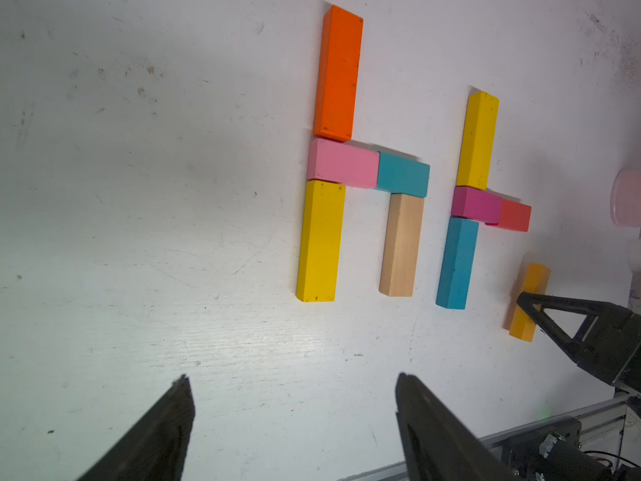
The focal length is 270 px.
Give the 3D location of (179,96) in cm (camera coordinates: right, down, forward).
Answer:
(-9.2, -8.8, 16.7)

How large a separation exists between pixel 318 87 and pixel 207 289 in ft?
0.55

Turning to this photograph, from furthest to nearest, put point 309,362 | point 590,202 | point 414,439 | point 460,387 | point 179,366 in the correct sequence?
point 590,202, point 460,387, point 309,362, point 179,366, point 414,439

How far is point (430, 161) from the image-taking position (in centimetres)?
27.6

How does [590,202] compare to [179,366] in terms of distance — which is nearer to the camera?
[179,366]

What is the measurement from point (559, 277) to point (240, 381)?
0.45 m

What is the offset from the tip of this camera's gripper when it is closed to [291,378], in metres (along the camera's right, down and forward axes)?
(-0.018, 0.060, 0.132)

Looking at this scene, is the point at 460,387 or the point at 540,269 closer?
the point at 460,387

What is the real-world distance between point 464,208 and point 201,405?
293mm

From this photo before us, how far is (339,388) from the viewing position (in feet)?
0.83

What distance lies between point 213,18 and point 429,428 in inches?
9.17

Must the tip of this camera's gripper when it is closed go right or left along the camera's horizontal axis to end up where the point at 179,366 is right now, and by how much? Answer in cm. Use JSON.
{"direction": "left", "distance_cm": 9.3}

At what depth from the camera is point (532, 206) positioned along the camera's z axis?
14.30 inches

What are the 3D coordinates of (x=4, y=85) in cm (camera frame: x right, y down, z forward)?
(-16.8, -7.7, 12.9)

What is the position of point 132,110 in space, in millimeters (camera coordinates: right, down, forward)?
(-116, -75, 156)

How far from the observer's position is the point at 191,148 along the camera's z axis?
174 millimetres

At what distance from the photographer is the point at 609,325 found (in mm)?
295

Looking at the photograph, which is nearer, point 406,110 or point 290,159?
point 290,159

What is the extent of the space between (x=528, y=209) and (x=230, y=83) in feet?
1.15

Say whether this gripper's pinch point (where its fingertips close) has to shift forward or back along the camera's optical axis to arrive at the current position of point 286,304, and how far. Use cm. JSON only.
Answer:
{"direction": "forward", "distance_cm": 12.2}

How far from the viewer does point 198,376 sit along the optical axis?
0.19 m

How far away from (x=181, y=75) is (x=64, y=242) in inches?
4.71

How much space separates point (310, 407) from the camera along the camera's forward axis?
240 mm

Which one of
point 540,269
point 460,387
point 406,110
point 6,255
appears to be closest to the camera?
point 6,255

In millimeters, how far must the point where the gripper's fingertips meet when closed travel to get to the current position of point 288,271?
125

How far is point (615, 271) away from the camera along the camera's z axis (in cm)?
49.2

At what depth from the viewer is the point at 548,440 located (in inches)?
16.21
